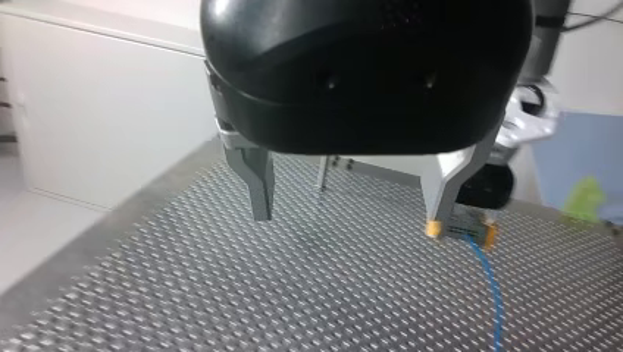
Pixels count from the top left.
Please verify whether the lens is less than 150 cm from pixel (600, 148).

yes

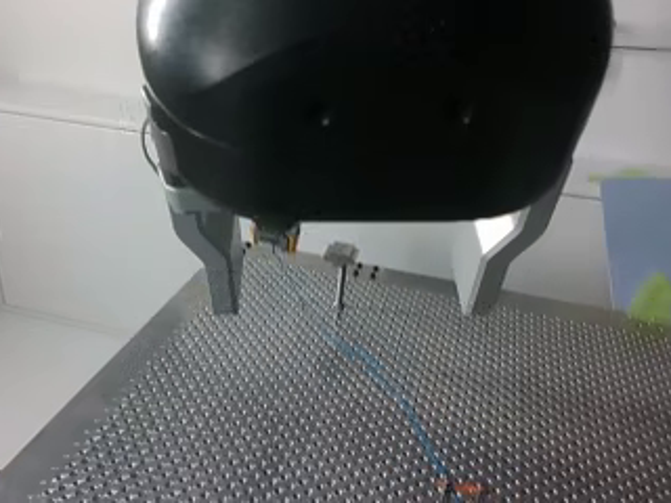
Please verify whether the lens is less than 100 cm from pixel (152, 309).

no

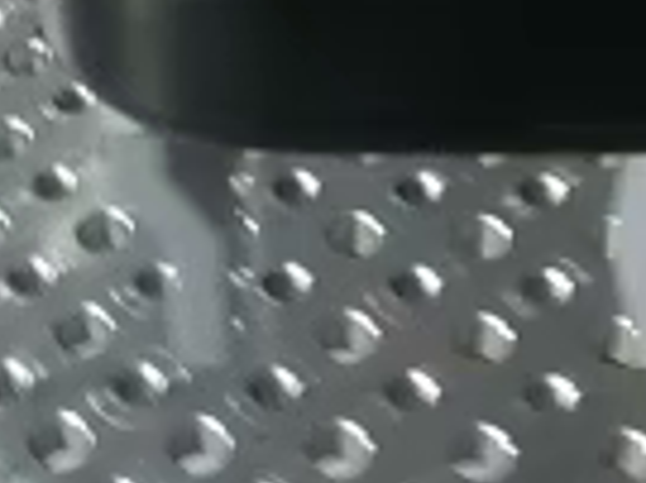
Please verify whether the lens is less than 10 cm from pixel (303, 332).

no

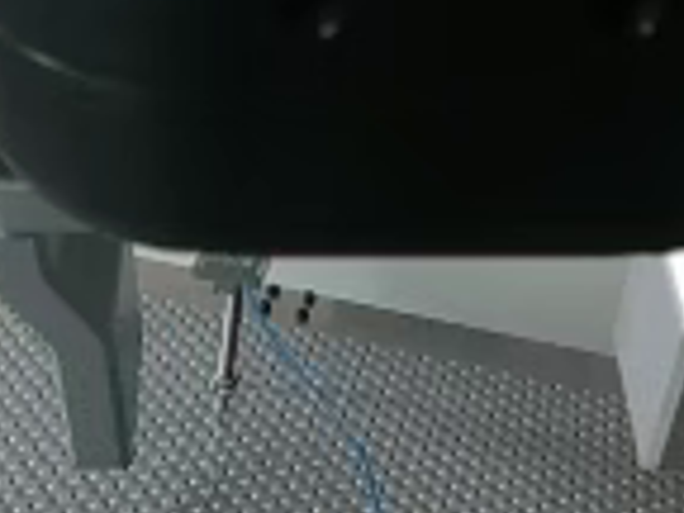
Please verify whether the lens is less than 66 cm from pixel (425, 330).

no

